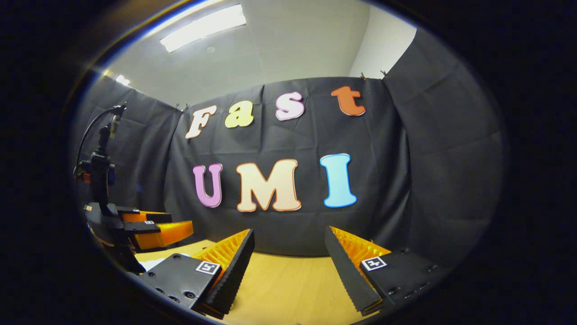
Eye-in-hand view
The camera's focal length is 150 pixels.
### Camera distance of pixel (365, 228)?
61.9 centimetres.

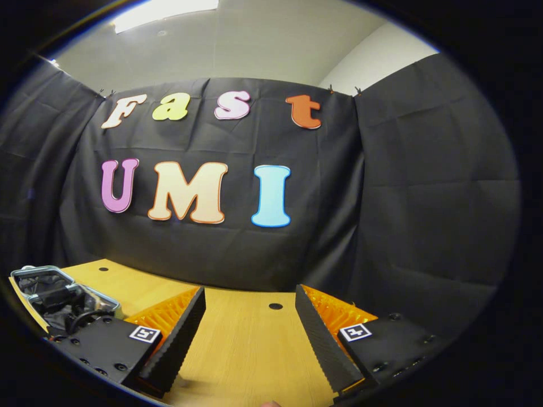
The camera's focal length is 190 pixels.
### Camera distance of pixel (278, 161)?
81.5 centimetres.

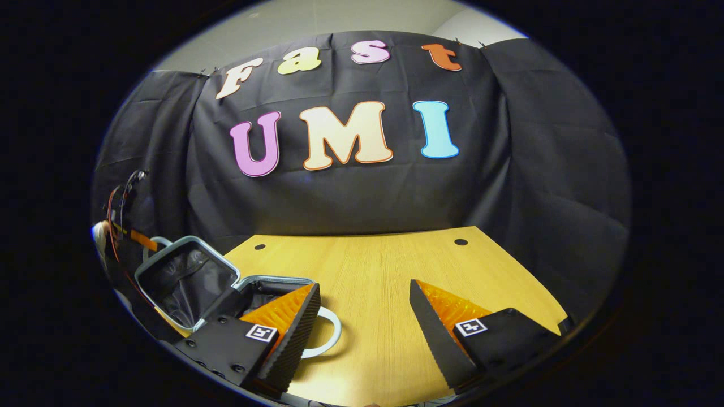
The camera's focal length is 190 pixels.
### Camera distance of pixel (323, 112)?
62.5 centimetres.

